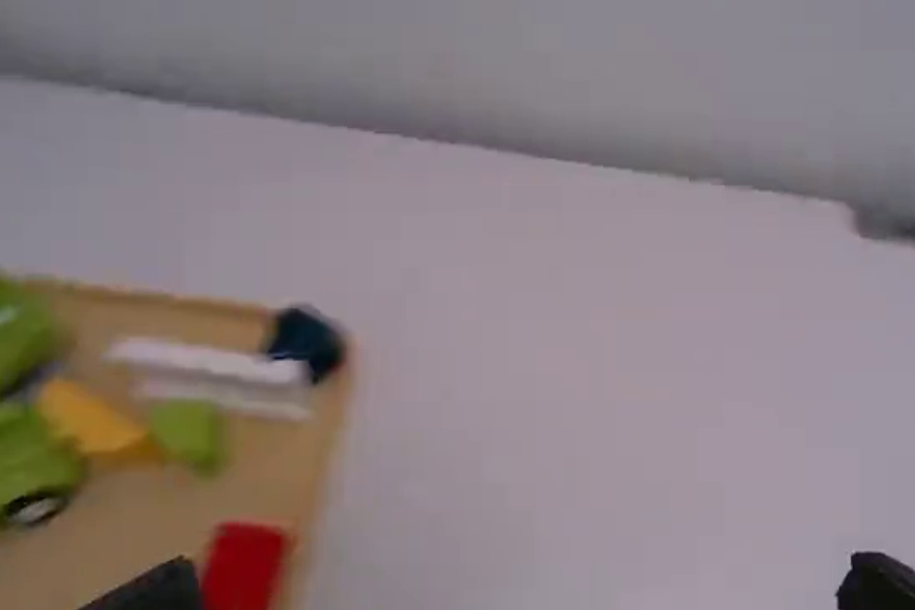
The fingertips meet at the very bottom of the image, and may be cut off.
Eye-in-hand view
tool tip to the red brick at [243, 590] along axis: 16.0 centimeters
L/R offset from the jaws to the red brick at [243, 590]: left by 13.4 centimeters
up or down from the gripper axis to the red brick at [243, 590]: down
